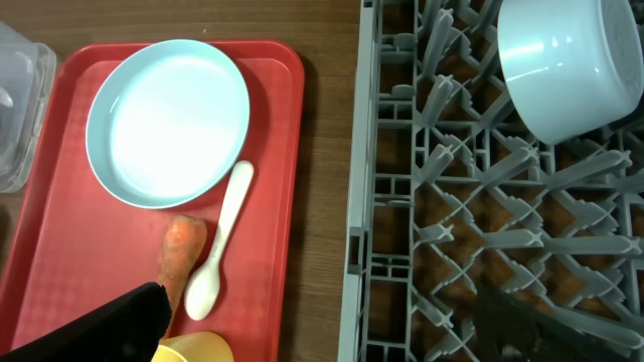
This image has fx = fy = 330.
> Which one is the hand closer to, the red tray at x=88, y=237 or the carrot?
The carrot.
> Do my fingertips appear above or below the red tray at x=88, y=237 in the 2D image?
Below.
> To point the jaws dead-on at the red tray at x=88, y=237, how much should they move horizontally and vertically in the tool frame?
Left by 0.247 m, down by 0.127 m.
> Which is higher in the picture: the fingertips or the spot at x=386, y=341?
The fingertips.
